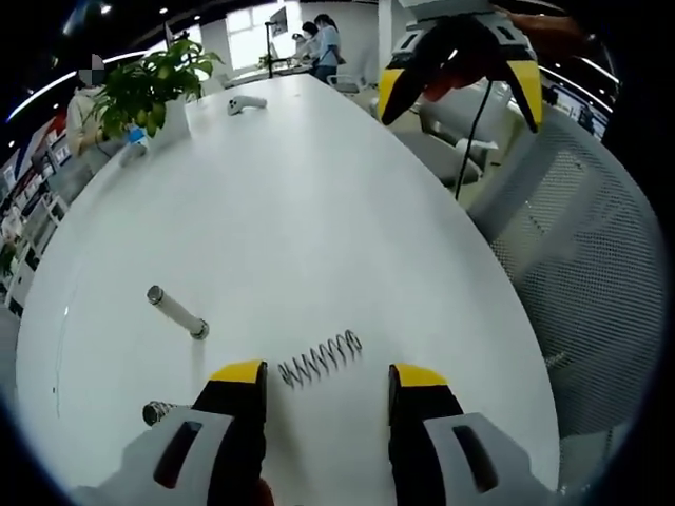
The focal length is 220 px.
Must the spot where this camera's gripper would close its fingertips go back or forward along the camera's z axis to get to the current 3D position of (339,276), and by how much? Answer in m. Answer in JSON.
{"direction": "forward", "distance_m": 0.055}

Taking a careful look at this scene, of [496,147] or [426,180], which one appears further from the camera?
[496,147]

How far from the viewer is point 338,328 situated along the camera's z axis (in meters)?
0.146

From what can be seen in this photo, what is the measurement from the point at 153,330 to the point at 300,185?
21.7 cm

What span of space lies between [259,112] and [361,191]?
1.554 ft

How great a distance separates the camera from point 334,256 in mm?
181

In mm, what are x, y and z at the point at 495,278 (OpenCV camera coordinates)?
(146, 15, 161)

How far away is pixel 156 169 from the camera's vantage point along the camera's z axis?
348mm

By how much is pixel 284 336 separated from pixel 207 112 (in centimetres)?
94.4

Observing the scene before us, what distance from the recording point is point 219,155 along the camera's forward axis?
0.325 metres

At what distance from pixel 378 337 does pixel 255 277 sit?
0.104m

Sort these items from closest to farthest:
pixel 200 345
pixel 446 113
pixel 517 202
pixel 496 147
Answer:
pixel 200 345 → pixel 517 202 → pixel 496 147 → pixel 446 113

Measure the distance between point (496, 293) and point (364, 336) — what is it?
122 mm

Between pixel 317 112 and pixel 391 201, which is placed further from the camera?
pixel 317 112

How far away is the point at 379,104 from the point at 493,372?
0.203 m

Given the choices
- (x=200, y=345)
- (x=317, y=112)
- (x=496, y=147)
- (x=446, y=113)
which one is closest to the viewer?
(x=200, y=345)

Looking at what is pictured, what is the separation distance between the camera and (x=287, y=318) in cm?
15.1

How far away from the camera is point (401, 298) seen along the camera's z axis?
15.6cm

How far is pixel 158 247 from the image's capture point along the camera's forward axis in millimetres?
202

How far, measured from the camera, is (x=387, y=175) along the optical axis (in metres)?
0.252

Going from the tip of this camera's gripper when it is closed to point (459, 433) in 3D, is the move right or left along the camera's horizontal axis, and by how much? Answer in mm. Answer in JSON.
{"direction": "right", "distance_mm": 39}

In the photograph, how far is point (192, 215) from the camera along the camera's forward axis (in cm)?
22.9

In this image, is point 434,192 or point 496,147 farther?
point 496,147

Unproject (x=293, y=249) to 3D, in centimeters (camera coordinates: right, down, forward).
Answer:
(-3.2, -1.1, 18.8)

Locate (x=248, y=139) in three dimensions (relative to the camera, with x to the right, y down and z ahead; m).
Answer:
(-0.158, -0.232, 0.356)

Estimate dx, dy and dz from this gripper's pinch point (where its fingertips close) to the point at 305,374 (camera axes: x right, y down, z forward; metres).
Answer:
(-0.020, 0.013, 0.012)

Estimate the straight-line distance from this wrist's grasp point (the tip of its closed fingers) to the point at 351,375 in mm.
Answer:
19
